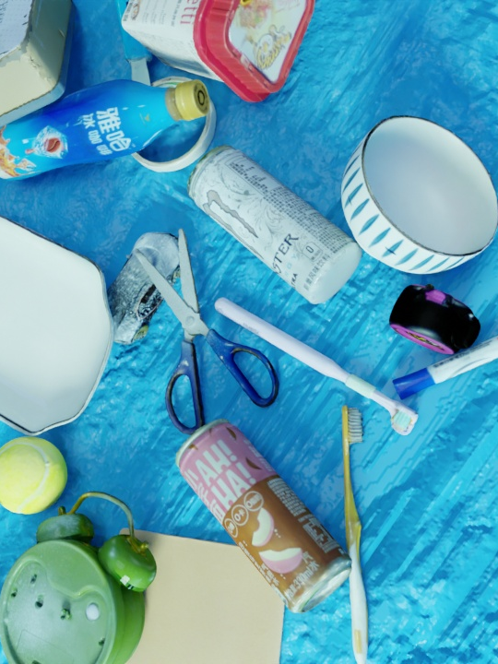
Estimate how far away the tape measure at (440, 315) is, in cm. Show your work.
Edges: (396, 300), (475, 341)
Physical span ≈ 6.4 cm
Apparent span = √((475 − 396)² + (341 − 300)²) = 89 px
Focal length ≈ 850 px
Distance from the camera = focal length × physical span ÷ apparent span = 850 × 6.4 ÷ 89 = 61.1 cm
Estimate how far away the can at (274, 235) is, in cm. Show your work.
Edges: (201, 159), (346, 282)
Physical span ≈ 15.2 cm
Apparent span = √((346 − 201)² + (282 − 159)²) = 190 px
Distance from the camera = focal length × physical span ÷ apparent span = 850 × 15.2 ÷ 190 = 68.0 cm
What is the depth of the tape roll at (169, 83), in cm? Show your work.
Edges: (188, 78), (160, 172)
Physical span ≈ 8.8 cm
Apparent span = √((188 − 160)² + (172 − 78)²) = 98 px
Distance from the camera = focal length × physical span ÷ apparent span = 850 × 8.8 ÷ 98 = 76.3 cm
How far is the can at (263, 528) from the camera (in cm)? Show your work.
Edges: (195, 431), (328, 594)
Physical span ≈ 15.7 cm
Apparent span = √((328 − 195)² + (594 − 431)²) = 210 px
Distance from the camera = focal length × physical span ÷ apparent span = 850 × 15.7 ÷ 210 = 63.5 cm
